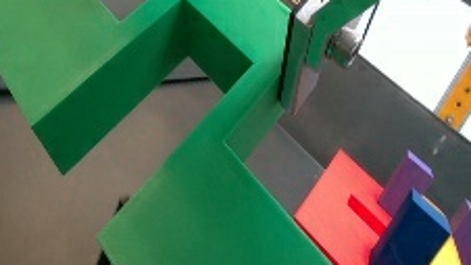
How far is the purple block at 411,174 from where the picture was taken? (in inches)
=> 14.4 inches
